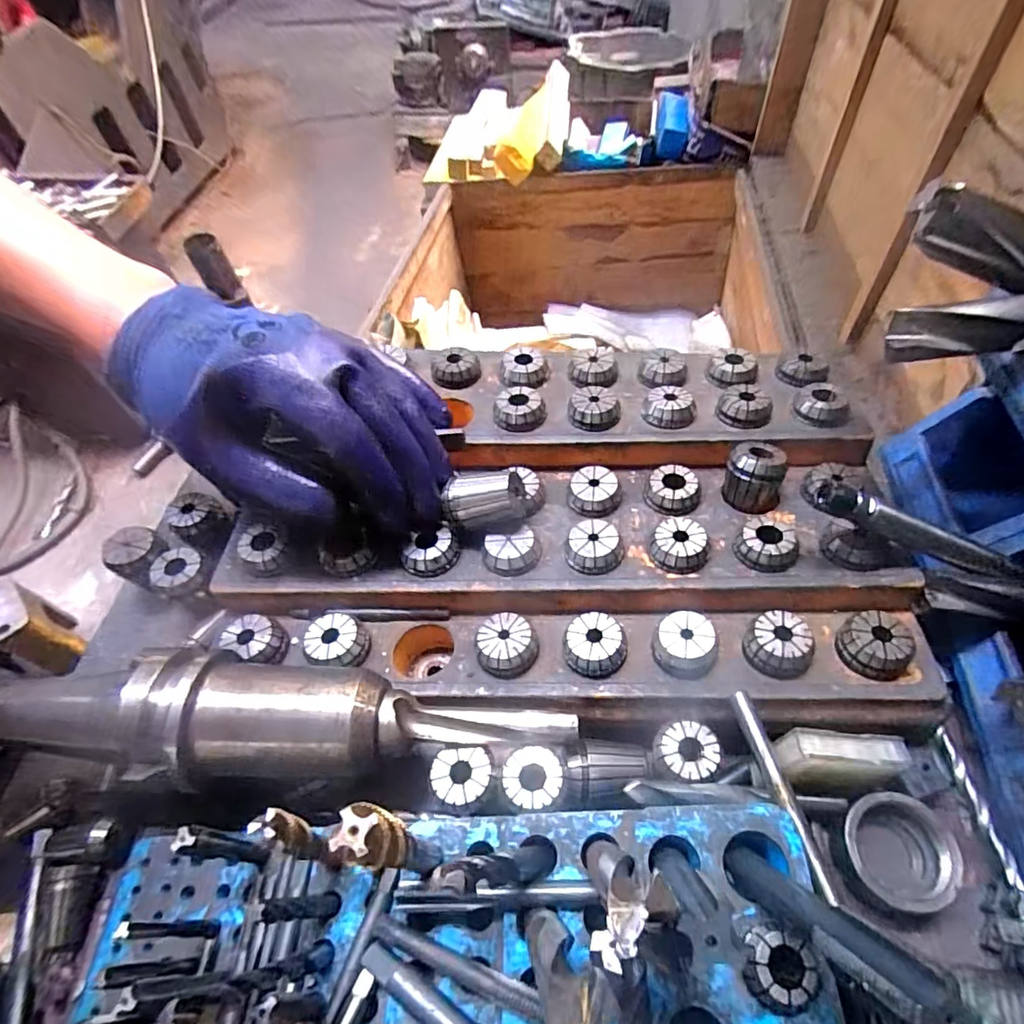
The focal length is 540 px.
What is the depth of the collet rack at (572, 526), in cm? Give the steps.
Endpoints: (163, 521), (918, 579)
Physical size ≈ 43.2 cm
Apparent size = √((918 − 163)² + (579 − 521)²) = 757 px
Depth = focal length × physical size ÷ apparent size = 540 × 43.2 ÷ 757 = 30.8 cm
